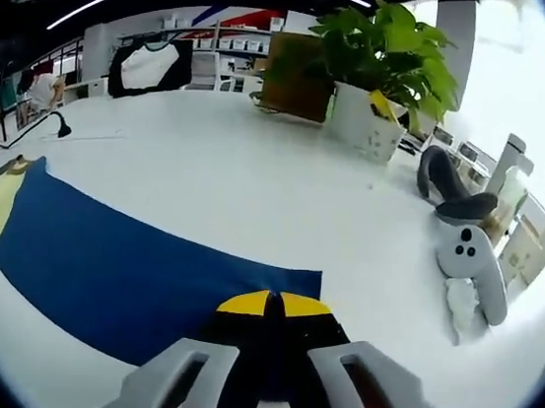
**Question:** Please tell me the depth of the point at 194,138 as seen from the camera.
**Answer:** 30.7 cm

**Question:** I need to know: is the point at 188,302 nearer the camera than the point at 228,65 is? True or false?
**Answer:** true

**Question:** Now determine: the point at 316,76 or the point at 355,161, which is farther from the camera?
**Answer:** the point at 316,76

